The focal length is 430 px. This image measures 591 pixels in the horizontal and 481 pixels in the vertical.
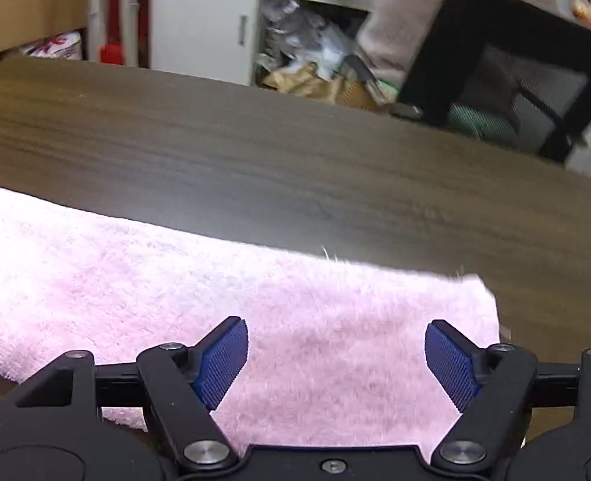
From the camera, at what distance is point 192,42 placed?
1401mm

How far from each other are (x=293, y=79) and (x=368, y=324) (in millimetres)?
1265

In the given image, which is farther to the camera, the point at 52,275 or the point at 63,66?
the point at 63,66

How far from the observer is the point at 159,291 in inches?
9.35

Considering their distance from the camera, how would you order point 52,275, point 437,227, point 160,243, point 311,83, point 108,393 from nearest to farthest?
point 108,393, point 52,275, point 160,243, point 437,227, point 311,83

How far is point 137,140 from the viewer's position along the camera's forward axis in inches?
14.13

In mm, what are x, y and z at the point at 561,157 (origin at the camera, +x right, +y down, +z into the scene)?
(586, -182, 826)

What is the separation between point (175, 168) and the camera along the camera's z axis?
33.3 centimetres

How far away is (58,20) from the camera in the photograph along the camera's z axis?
1.31 m

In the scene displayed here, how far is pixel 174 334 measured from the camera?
0.22m

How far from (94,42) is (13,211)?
1.42 metres

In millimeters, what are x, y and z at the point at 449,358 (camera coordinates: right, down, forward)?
(40, 32, 107)

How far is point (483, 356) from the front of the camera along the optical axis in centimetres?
9.2

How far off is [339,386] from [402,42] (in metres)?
0.82

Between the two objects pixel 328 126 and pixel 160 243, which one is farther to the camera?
pixel 328 126

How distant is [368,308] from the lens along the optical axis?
24.5 centimetres

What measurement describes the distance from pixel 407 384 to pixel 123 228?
19.8cm

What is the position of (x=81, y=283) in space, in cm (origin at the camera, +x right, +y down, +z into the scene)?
(-12.6, 2.6, 23.3)

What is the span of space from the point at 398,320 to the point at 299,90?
4.117 feet

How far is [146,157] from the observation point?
340 millimetres

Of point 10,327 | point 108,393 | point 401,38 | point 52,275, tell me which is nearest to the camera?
point 108,393

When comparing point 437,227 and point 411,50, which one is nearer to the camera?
point 437,227

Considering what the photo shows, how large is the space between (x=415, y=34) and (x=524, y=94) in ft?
0.85
